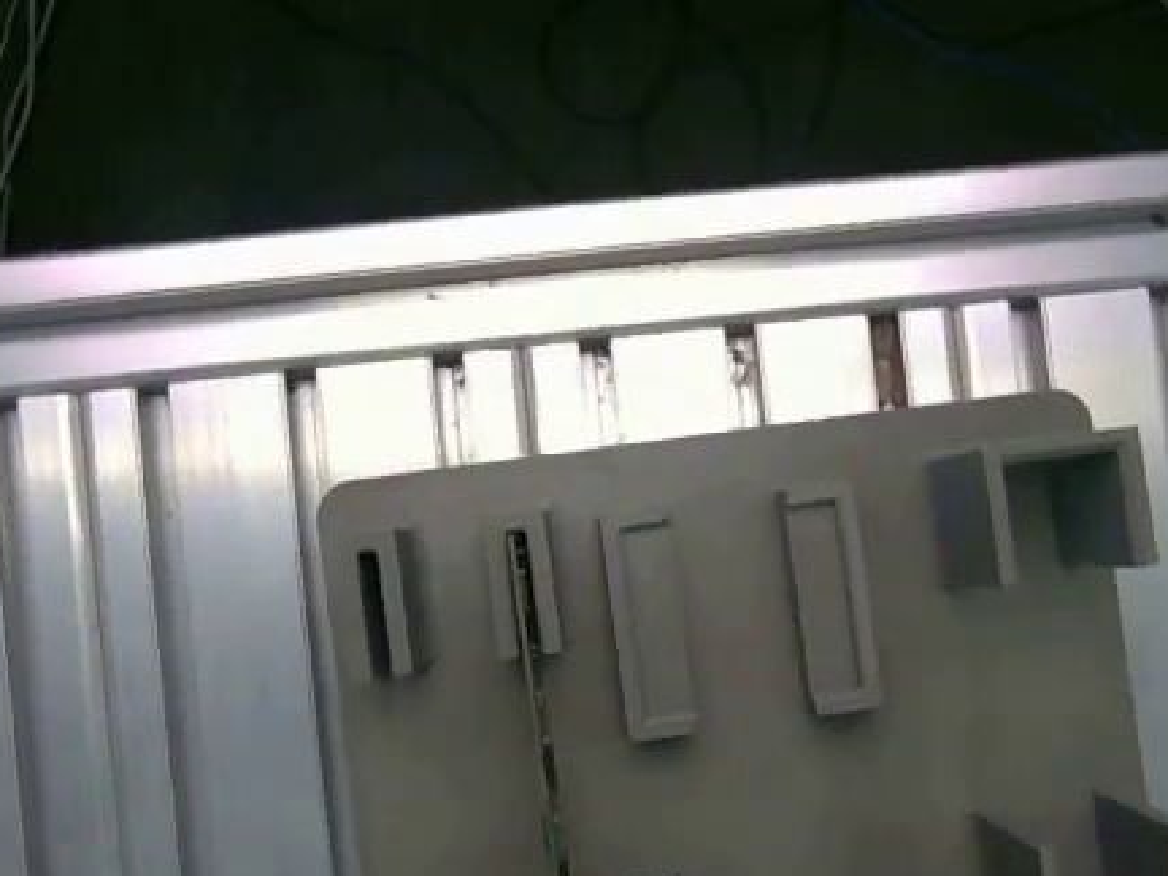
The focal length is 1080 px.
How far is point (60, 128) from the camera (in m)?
1.127
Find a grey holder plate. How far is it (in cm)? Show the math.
Location: (796, 715)
Opposite edges: (361, 826), (1133, 728)
Size in the image = sqrt((1133 - 361)^2 + (826 - 728)^2) = 778 px
Real size ≈ 20.5 cm
Distance = focal length * real size / size in the image = 1080 * 20.5 / 778 = 28.5 cm
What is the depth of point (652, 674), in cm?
27.1
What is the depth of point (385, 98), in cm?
113.7
